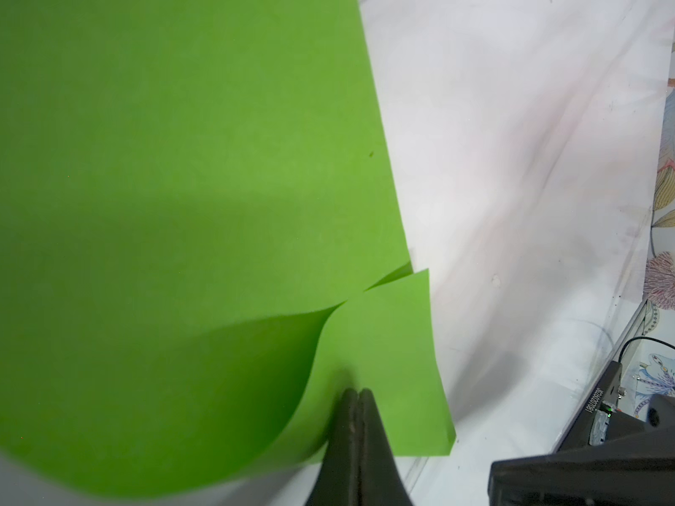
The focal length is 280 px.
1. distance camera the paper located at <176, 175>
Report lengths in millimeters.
Around 60 millimeters.
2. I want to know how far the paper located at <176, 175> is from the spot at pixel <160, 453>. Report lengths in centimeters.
6 centimeters
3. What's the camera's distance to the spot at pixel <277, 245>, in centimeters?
Its depth is about 7 centimeters.
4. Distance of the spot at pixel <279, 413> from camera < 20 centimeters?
Yes
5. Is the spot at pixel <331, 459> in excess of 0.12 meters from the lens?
No
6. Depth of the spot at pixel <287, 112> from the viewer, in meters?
I'd say 0.07 meters.
